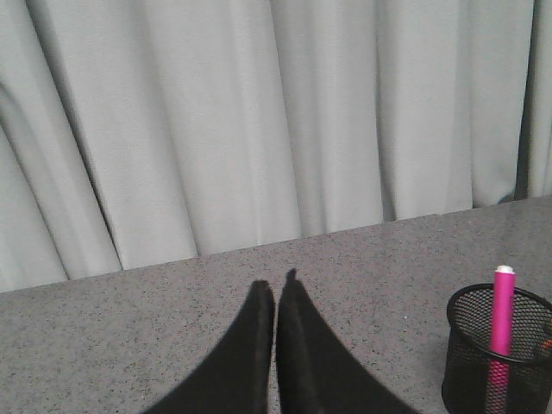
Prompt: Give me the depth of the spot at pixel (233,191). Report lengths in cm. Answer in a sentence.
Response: In this image, the depth of the spot at pixel (233,191) is roughly 60.8 cm.

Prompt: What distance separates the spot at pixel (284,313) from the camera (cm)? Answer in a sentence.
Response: The camera is separated from the spot at pixel (284,313) by 9.4 cm.

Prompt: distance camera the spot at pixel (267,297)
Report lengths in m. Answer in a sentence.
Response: Relative to the camera, the spot at pixel (267,297) sits at a depth of 0.099 m.

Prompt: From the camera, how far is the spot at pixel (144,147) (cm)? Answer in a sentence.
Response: The range from the camera to the spot at pixel (144,147) is 53.3 cm.

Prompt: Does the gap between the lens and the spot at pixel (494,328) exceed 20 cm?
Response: yes

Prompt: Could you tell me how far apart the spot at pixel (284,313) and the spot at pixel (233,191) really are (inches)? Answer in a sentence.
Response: The distance from the spot at pixel (284,313) to the spot at pixel (233,191) is 20.4 in.

